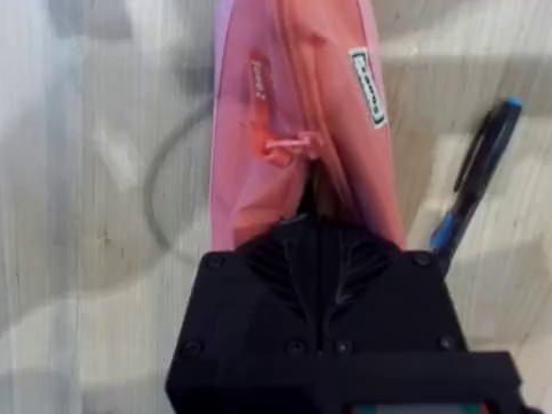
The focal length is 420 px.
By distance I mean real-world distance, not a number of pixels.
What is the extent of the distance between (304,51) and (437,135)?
98 mm

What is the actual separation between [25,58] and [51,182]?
0.07m

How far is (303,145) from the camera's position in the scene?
174 millimetres

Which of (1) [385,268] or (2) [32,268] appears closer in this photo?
(1) [385,268]

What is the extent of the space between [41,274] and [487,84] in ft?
1.01

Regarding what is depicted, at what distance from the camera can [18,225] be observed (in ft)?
0.97

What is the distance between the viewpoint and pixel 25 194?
287 mm

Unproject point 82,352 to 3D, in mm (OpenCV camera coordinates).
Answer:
(-140, 106, 322)

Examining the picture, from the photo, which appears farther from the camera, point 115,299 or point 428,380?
point 115,299

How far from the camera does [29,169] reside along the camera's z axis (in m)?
0.28

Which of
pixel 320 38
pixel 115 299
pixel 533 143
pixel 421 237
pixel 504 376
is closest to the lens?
pixel 504 376

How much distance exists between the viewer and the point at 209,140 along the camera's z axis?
251 mm

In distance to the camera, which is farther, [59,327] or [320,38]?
[59,327]

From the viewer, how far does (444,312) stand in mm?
124

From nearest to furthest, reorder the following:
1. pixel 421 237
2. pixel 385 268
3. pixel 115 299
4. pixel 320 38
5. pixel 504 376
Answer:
1. pixel 504 376
2. pixel 385 268
3. pixel 320 38
4. pixel 421 237
5. pixel 115 299

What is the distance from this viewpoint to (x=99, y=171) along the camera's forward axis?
0.27 meters

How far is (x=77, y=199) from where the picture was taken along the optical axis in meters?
0.28

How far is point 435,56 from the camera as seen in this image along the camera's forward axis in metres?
0.21

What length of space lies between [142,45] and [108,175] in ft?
0.27

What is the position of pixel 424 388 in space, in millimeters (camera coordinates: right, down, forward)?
(35, 43, 96)

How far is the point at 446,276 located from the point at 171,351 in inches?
7.69

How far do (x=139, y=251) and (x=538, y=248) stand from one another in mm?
247

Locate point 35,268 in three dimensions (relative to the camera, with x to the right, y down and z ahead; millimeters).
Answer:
(-164, 42, 305)
